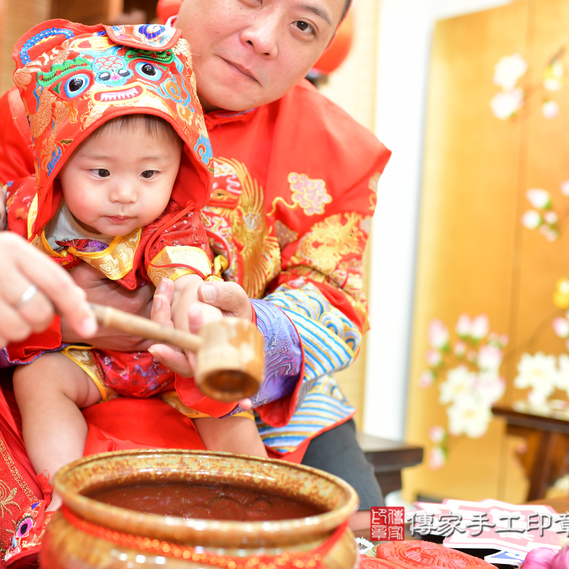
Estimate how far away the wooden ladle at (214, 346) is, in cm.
56.3
